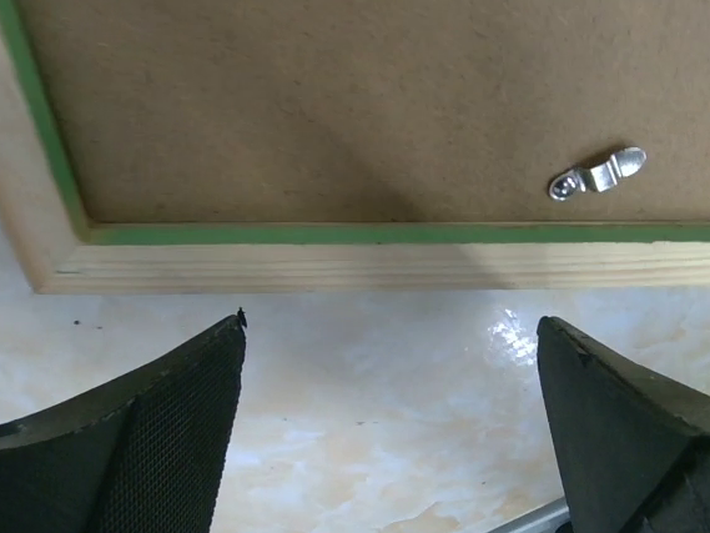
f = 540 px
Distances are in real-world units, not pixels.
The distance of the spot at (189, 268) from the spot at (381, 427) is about 10 cm.
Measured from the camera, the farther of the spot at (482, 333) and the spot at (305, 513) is the spot at (305, 513).
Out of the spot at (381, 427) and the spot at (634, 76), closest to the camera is the spot at (634, 76).
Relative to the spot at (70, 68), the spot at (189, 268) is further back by 3 cm.
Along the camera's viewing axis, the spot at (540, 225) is 15 cm out.
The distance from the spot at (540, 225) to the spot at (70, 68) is 13 cm.
